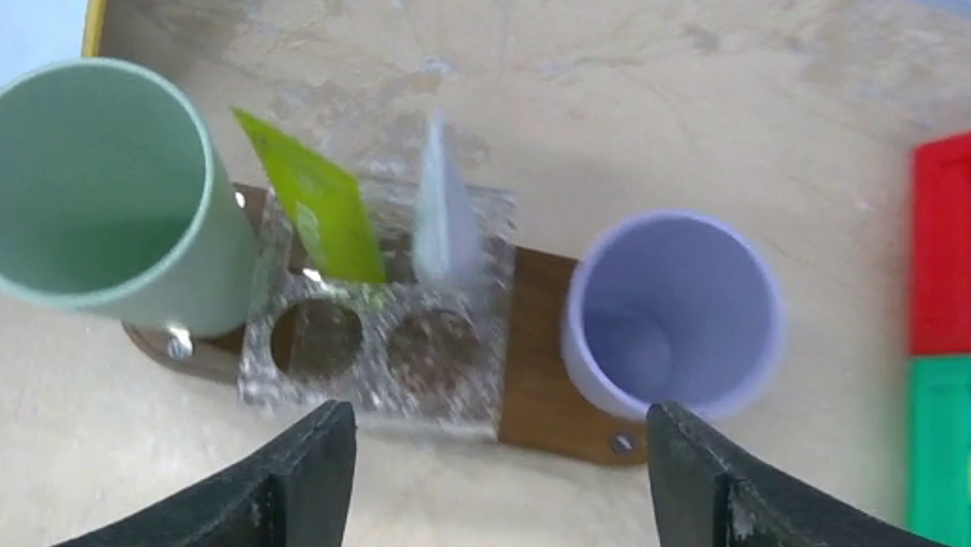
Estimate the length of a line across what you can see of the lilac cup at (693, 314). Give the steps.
Physical span ≈ 8.1 cm
Opposite edges: (564, 314), (783, 314)
Apparent span = 783 − 564 = 219 px
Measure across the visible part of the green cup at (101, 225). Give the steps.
Physical span ≈ 8.6 cm
Opposite edges: (71, 311), (155, 72)
Apparent span = √((155 − 71)² + (311 − 72)²) = 253 px
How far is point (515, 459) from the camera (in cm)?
38.8
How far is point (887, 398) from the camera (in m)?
0.407
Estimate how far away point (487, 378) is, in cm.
29.0
